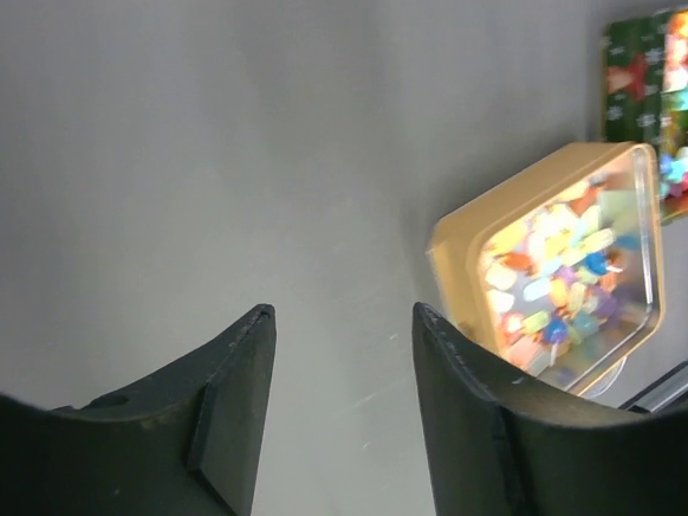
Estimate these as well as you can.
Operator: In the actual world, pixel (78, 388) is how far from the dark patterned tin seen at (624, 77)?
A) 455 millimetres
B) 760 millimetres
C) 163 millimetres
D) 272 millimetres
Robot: A)
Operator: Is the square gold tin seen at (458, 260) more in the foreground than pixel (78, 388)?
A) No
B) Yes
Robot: A)
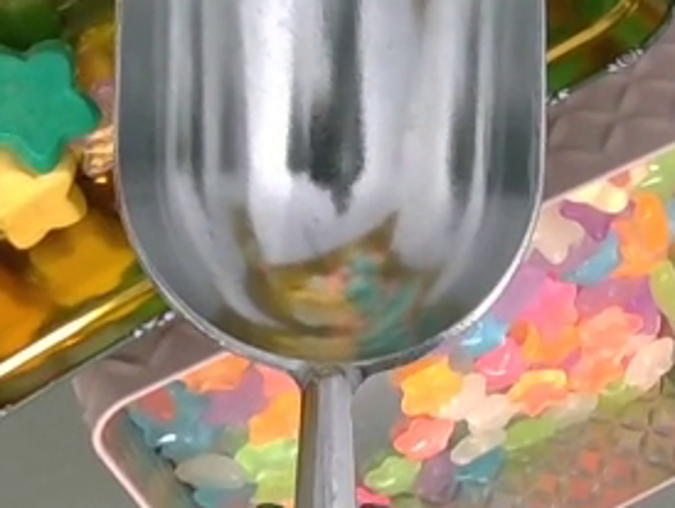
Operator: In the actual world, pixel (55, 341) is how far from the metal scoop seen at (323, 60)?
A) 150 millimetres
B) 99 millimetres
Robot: B)
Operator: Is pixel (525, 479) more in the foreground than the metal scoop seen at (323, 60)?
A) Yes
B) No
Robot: B)
